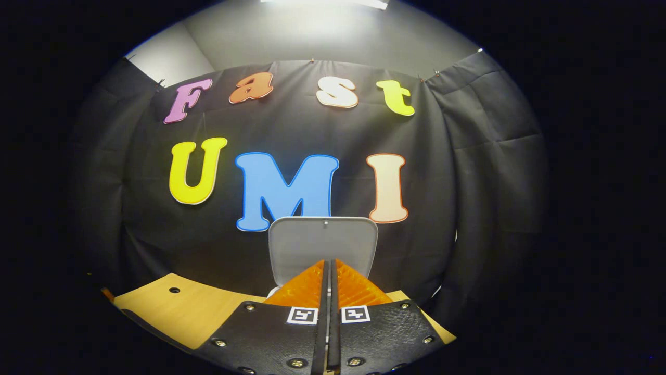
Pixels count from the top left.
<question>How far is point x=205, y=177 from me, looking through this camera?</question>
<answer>0.487 m</answer>
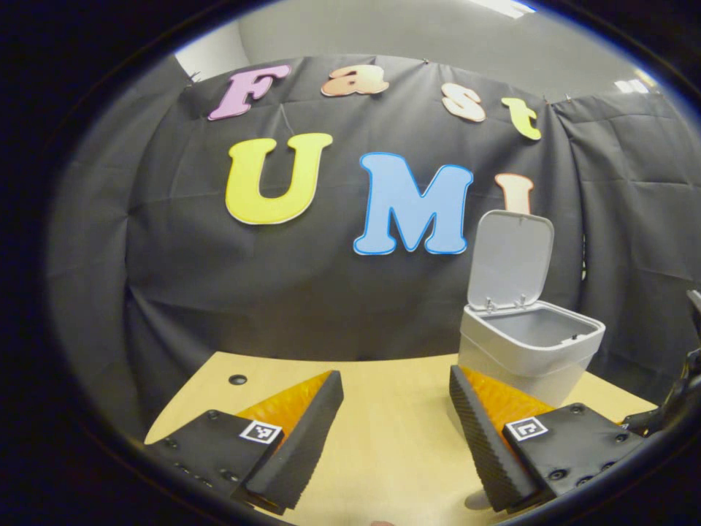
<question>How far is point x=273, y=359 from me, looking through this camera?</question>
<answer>0.663 m</answer>
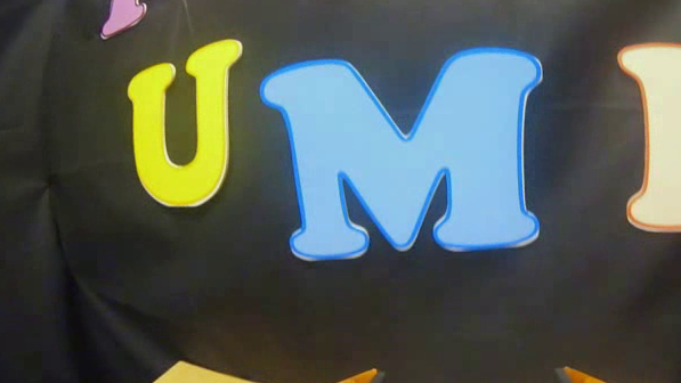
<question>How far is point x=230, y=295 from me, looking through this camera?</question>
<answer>0.598 m</answer>
